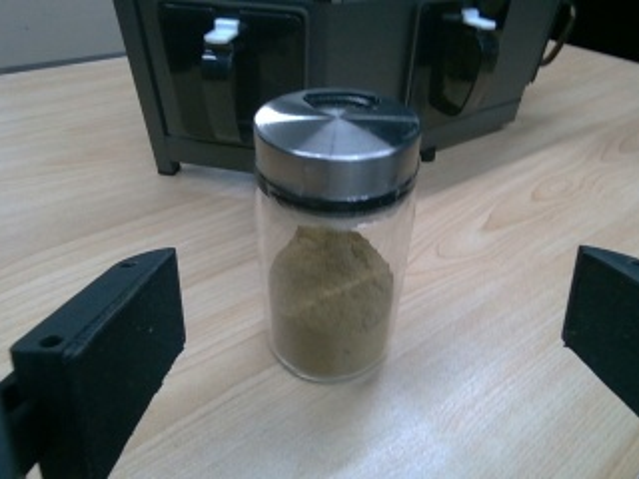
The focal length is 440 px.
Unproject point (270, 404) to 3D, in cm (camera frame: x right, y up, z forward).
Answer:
(-1.9, -6.4, 16.8)

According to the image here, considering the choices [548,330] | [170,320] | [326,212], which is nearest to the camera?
[170,320]

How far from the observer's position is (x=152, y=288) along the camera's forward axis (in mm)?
84

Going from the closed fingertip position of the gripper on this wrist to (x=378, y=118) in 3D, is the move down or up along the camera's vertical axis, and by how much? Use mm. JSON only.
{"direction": "up", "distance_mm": 45}

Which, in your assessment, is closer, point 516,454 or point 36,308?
point 516,454

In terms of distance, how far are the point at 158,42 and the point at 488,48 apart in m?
0.19

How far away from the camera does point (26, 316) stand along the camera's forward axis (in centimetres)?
19.7

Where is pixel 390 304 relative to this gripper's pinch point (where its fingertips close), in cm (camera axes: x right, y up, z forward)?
(1.5, -1.7, 4.8)

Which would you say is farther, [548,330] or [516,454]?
[548,330]

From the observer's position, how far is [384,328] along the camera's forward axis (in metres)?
0.17

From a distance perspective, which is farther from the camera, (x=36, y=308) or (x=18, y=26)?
(x=18, y=26)

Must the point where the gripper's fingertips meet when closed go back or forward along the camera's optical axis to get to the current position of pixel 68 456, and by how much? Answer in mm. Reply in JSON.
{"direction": "back", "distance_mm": 50}

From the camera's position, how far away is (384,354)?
0.599ft

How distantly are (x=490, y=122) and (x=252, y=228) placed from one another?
0.717 ft

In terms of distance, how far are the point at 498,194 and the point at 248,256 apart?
172 millimetres

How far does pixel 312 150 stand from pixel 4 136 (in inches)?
13.08

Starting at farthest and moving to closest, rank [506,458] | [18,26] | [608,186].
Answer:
[18,26], [608,186], [506,458]

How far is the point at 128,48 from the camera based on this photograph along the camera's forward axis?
0.24 m

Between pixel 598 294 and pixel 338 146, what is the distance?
72 mm

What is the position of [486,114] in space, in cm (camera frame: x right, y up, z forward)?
(13.1, 9.8, 33.8)

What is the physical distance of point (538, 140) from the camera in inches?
13.92

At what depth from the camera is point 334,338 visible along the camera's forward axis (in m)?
0.16

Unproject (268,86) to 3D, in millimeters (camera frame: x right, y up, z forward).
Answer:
(-28, 83, 237)

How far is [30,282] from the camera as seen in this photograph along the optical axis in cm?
21.3

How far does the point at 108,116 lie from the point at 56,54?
118.0 centimetres

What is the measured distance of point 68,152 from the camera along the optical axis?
0.32 meters

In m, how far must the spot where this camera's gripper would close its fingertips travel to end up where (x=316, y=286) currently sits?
0.03
